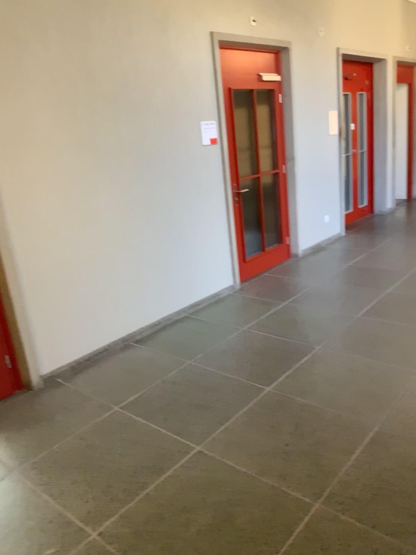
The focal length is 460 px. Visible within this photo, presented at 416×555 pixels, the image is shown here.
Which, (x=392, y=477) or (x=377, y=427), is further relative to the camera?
(x=377, y=427)

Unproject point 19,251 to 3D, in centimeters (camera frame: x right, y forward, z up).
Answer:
(-123, 302, 13)

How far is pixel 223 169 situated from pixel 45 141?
6.36 ft

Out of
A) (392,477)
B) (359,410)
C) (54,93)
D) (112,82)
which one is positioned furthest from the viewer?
(112,82)

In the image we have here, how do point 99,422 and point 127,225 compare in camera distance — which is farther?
point 127,225

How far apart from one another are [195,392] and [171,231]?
162cm

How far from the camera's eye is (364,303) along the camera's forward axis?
4062 mm

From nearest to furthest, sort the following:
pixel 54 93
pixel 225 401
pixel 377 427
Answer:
pixel 377 427, pixel 225 401, pixel 54 93

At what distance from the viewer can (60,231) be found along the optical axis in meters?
3.25

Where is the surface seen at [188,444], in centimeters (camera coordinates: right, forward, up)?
(-10, 245, -92)

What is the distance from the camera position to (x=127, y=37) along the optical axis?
3.50m

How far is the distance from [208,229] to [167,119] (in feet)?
3.63

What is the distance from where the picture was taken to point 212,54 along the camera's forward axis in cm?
425

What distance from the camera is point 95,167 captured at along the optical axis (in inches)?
134

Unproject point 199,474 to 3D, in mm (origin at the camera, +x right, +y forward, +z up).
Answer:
(-37, 2225, -986)

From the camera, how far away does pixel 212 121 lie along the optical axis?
436 centimetres

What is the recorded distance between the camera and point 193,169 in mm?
4234

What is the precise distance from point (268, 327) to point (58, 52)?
101 inches

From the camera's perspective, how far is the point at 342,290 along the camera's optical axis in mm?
4418

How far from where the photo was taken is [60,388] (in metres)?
3.19

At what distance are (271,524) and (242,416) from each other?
782 mm

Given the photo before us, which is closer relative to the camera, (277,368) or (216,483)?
(216,483)

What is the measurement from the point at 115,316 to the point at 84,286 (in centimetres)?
40
